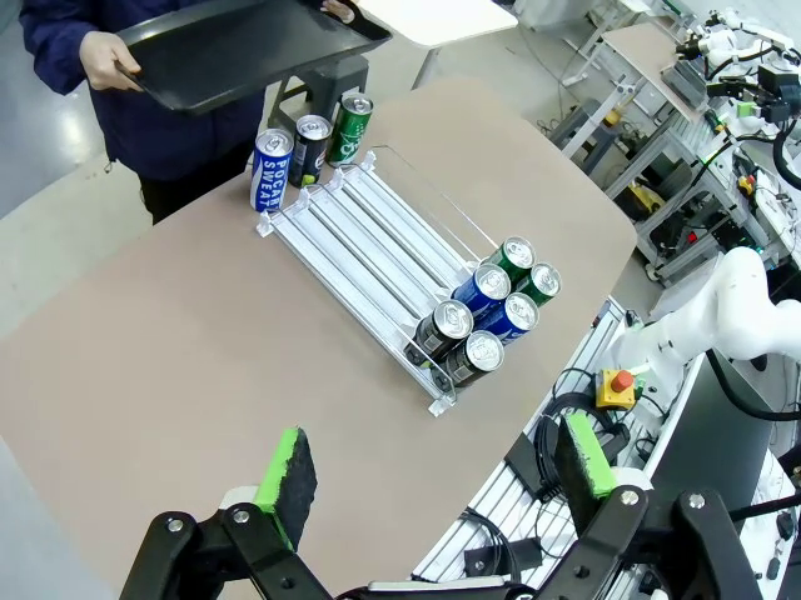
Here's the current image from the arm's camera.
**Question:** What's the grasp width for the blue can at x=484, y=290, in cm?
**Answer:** 6.5cm

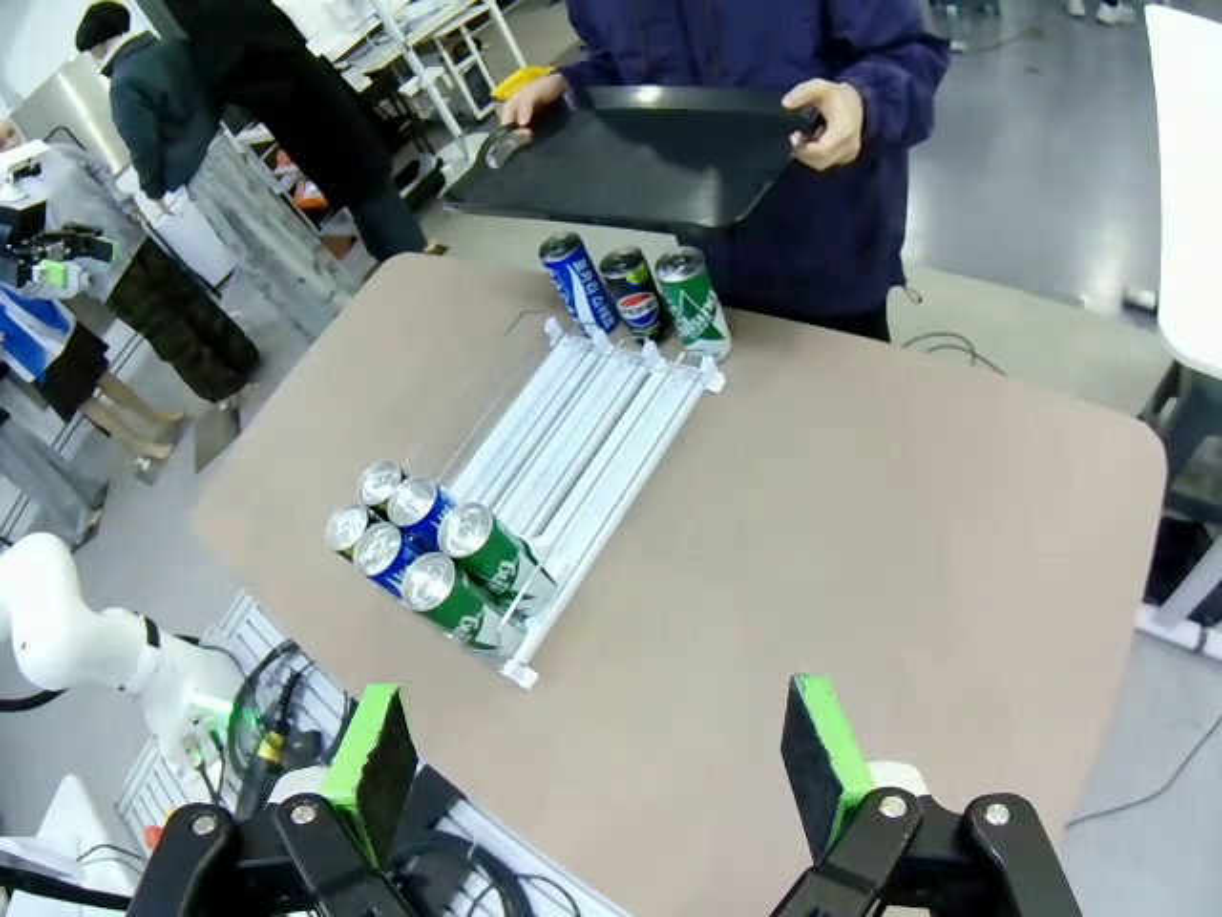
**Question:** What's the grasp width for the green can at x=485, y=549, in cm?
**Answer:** 5.1cm

